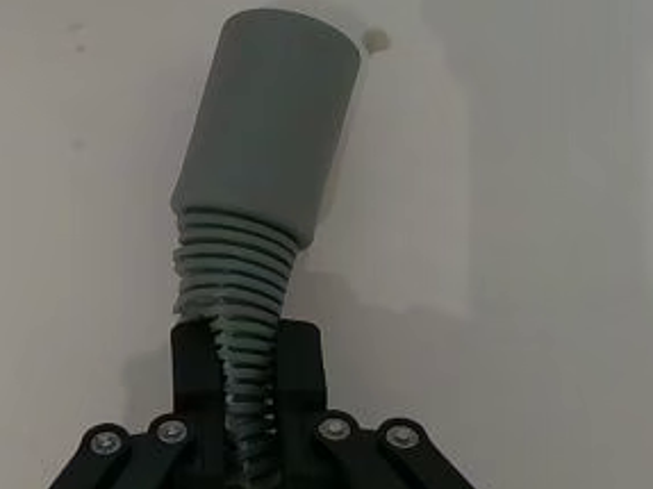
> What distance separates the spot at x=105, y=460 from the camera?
approximately 14.6 centimeters
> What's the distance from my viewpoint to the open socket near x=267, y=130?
approximately 17.4 centimeters
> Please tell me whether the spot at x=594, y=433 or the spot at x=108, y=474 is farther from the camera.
the spot at x=594, y=433
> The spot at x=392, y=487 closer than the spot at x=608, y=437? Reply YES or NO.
YES
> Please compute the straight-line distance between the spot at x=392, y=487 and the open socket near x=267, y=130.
approximately 7.0 centimeters
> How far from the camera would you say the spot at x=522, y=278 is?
approximately 20.5 centimeters
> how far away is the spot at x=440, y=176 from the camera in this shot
approximately 20.8 centimeters
